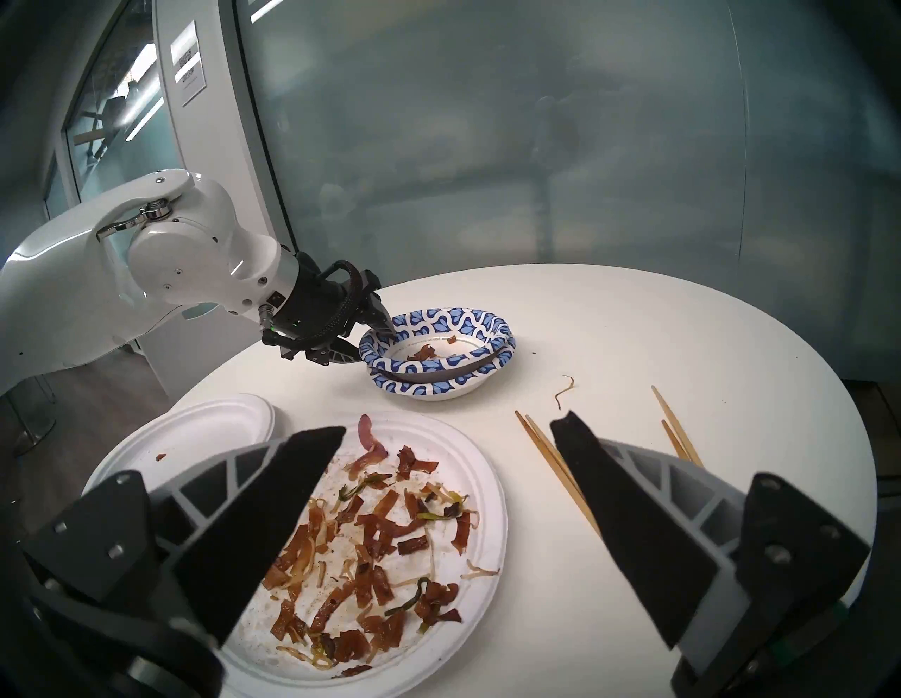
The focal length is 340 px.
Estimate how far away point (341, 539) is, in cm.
24.9
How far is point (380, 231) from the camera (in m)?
1.06
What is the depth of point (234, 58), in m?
0.93
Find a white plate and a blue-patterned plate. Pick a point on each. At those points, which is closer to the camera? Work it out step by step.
White plate: at (455, 454), depth: about 29.3 cm
Blue-patterned plate: at (380, 357), depth: about 39.4 cm
Compare the depths: 29.3 < 39.4
Answer: white plate
